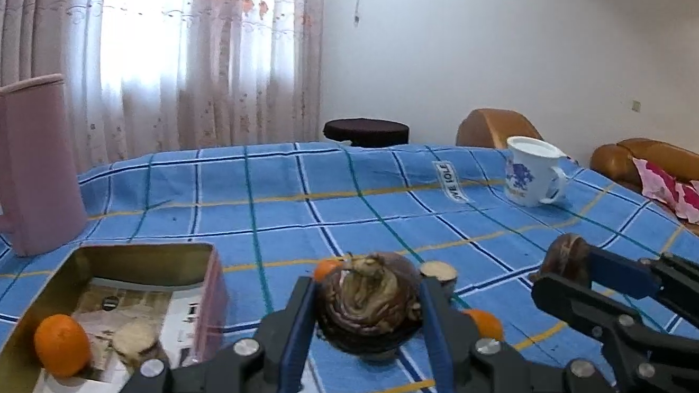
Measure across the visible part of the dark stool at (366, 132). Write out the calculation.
True span ≈ 58.0 cm
Edges: (323, 129), (408, 136)
Span in pixels = √((408 − 323)² + (136 − 129)²) = 85 px
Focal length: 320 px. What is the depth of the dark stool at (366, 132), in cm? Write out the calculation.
Distance from the camera = focal length × true span ÷ span in pixels = 320 × 58.0 ÷ 85 = 218.4 cm
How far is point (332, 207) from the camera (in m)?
0.427
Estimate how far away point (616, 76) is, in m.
2.025
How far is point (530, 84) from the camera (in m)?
2.246
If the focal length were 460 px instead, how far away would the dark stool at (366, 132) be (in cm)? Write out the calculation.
Distance from the camera = focal length × true span ÷ span in pixels = 460 × 58.0 ÷ 85 = 313.9 cm
